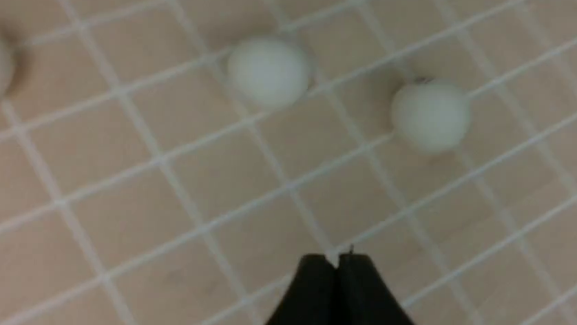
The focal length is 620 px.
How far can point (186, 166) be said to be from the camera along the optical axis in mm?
307

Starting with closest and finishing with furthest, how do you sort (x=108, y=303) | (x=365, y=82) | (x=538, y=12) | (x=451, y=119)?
(x=108, y=303) → (x=451, y=119) → (x=365, y=82) → (x=538, y=12)

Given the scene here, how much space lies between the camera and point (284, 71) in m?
0.29

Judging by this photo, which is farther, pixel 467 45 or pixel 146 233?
pixel 467 45

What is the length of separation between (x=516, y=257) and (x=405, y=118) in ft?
0.32

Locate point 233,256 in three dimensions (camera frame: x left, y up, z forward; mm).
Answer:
(26, -44, 296)

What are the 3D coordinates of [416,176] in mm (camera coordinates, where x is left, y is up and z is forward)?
(-69, -8, 331)

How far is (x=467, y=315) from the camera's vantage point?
1.020 ft

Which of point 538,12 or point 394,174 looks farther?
point 538,12

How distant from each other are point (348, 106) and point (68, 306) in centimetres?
16.9

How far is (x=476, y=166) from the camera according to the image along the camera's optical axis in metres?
0.34

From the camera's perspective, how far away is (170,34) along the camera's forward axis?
331 mm

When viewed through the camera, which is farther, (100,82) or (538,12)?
(538,12)

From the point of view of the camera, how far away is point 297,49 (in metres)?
0.31

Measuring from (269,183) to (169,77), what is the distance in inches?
2.96

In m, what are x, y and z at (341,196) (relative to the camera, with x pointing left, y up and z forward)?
(-0.027, -0.018, 0.318)

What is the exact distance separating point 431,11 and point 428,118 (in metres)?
0.10

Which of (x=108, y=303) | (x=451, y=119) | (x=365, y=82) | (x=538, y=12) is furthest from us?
(x=538, y=12)

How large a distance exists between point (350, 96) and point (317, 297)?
0.825ft

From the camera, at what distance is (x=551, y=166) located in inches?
13.83

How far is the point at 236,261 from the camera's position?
11.65 inches

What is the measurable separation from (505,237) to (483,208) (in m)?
0.02

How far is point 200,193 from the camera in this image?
0.30 m
